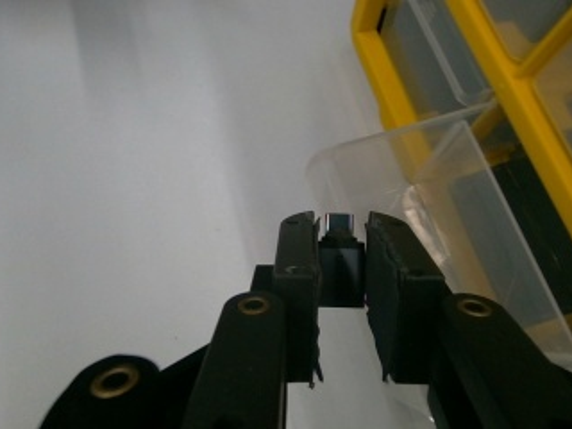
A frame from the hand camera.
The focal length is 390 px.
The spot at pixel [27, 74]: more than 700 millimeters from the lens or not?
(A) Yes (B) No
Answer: B
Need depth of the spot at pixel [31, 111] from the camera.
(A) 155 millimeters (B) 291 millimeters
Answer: B
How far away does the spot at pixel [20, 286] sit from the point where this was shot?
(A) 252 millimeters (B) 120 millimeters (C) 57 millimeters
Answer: A
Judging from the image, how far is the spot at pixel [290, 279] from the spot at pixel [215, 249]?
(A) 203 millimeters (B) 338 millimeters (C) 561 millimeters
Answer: A
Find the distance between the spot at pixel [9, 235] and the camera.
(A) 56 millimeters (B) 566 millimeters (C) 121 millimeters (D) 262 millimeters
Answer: D
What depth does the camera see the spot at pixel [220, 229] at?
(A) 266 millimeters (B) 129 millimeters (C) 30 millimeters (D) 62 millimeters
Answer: A
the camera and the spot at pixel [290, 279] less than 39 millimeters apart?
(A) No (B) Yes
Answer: A
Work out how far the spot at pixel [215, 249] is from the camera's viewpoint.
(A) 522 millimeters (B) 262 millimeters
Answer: B
